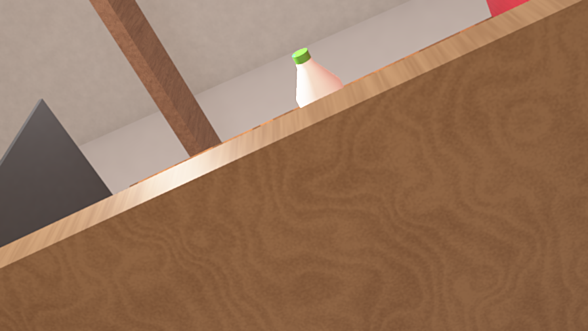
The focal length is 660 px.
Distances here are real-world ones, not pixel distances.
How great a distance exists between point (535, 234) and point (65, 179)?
100.7 centimetres

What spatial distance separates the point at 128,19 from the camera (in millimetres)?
2339

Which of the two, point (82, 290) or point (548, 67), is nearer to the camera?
point (548, 67)

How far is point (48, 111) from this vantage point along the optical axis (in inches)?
48.02

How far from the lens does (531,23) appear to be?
23.1 cm

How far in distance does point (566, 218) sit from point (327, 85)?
0.91 m

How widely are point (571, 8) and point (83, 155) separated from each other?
3.810 feet

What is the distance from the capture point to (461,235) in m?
0.27

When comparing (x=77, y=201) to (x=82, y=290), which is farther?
(x=77, y=201)

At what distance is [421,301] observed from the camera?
0.29 metres

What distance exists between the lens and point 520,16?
240mm

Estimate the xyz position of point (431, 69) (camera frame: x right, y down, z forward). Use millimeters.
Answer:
(50, -35, 238)

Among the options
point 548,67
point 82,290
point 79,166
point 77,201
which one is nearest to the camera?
point 548,67

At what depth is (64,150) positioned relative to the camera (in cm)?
120.2

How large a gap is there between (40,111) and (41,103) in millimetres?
26

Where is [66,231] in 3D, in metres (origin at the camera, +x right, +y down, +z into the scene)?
(-0.094, 0.027, 0.271)

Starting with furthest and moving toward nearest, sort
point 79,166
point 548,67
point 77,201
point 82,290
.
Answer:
point 79,166 > point 77,201 > point 82,290 > point 548,67

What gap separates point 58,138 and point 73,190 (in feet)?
0.36

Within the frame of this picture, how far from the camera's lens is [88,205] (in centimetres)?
118.8

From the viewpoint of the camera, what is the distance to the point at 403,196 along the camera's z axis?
0.862 ft

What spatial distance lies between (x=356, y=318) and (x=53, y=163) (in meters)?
0.95

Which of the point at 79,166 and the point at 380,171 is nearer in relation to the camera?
the point at 380,171

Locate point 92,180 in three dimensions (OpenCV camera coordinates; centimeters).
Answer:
(-38.7, 2.8, 126.1)
